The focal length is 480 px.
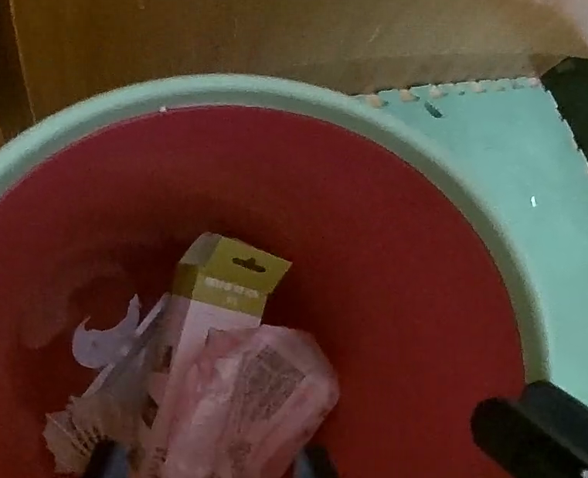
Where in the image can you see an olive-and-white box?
[227, 288]

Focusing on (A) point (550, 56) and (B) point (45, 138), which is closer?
(B) point (45, 138)

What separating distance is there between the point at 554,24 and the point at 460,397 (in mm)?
455

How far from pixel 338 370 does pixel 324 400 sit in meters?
0.022

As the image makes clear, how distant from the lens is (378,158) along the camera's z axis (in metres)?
0.193

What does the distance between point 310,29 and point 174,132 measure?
16.7 cm

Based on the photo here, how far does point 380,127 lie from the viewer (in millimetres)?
181

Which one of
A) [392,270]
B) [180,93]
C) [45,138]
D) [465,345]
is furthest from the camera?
[392,270]

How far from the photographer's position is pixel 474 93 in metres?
0.630

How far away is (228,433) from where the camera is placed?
256 mm

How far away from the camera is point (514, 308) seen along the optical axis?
0.180m

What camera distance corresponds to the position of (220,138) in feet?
0.634

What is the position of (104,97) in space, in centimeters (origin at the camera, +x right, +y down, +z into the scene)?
(-6.3, -5.1, 15.1)

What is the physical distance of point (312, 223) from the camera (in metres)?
0.253

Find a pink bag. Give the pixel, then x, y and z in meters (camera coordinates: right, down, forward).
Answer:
(227, 423), at (-0.036, 0.103, 0.251)

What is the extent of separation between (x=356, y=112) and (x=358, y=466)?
199mm

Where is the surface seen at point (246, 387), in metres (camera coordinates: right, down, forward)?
(-0.026, 0.084, 0.260)

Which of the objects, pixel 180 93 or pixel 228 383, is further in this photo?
pixel 228 383

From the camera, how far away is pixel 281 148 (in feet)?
0.666
